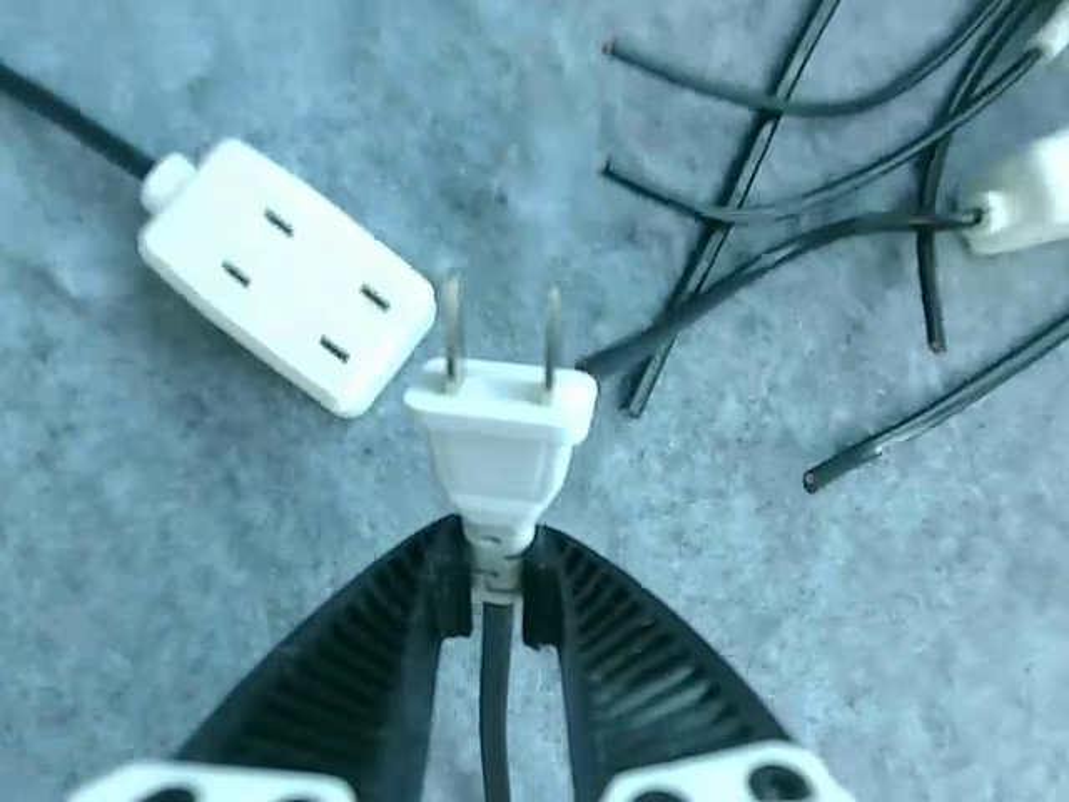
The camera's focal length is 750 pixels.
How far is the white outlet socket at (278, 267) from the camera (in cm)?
13.7
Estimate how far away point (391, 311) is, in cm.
13.9
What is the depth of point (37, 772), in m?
0.141
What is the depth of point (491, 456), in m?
0.108
